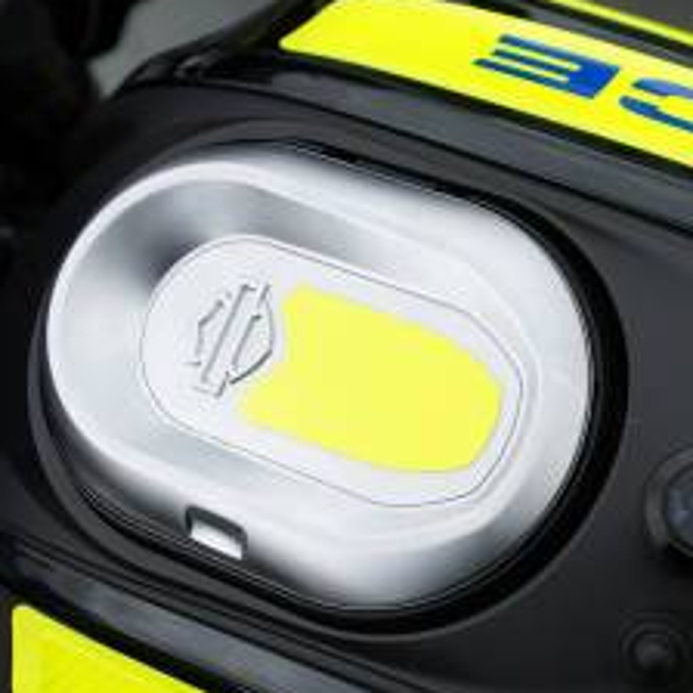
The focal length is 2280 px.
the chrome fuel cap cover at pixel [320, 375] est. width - 112 mm
